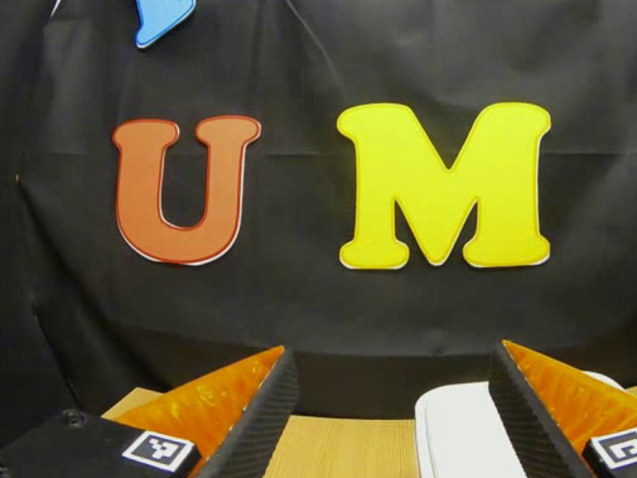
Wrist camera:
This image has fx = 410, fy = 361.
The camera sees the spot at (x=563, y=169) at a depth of 569mm.
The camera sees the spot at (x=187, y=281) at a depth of 719mm.
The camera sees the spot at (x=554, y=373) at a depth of 111mm.
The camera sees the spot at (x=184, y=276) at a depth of 718mm.
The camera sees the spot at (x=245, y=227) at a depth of 694mm.
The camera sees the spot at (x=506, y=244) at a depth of 604mm.
